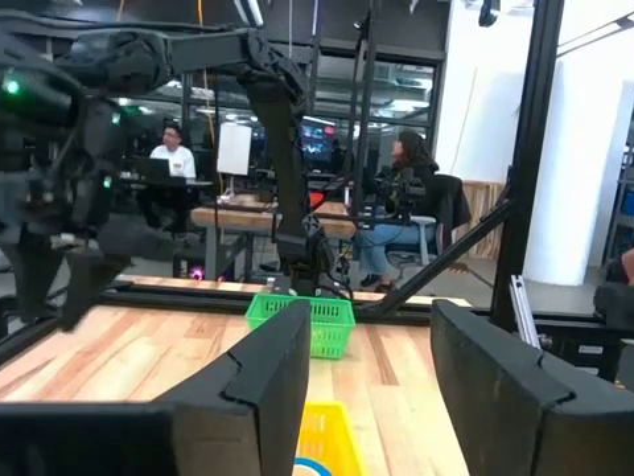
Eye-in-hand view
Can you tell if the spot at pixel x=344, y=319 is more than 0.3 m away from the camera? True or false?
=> true
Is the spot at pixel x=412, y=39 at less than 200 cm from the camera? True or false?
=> false
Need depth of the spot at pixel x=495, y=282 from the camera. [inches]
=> 29.9 in
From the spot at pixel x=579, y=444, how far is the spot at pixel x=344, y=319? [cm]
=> 60.4 cm
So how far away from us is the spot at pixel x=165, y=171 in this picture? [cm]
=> 387.9 cm
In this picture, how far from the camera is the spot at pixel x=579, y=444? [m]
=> 0.051 m
